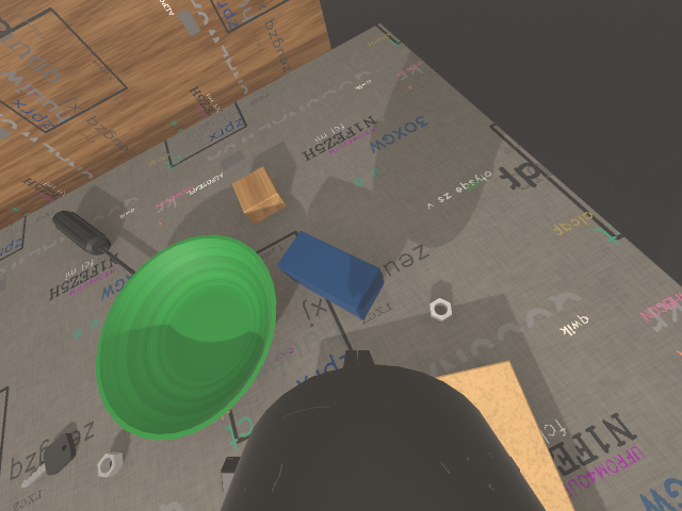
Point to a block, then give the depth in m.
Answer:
(333, 274), 0.194 m

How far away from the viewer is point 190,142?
0.335m

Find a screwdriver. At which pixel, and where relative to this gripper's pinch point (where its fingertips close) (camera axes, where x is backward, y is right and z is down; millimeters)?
[85,235], offset (-118, -250, -77)

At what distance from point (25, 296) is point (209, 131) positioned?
249 mm

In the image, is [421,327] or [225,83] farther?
[225,83]

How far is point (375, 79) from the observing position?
1.008 ft

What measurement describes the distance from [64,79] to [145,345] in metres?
0.507

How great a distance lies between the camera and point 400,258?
0.221 meters

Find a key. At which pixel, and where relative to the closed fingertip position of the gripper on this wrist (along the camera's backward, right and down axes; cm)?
[54, 458], offset (-5.2, -21.6, 8.9)

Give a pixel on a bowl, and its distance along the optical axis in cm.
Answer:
(185, 338), 23.0 cm

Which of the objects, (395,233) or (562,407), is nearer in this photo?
(562,407)

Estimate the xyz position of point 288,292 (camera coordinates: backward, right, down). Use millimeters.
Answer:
(-230, -41, 29)

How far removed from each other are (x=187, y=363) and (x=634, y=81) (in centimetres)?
176.9

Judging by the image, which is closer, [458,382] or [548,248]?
[458,382]

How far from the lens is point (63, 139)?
52.9 cm

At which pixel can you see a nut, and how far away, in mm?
[444, 305], 195 mm

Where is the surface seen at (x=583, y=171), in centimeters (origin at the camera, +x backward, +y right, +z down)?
(-106.7, 87.5, -30.2)

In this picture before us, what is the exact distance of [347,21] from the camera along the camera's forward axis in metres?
1.783

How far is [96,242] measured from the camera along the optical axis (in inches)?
10.97

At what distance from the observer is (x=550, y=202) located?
212 mm

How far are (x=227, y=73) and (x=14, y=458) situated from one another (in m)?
0.598

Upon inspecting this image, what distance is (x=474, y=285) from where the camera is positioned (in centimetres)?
20.1
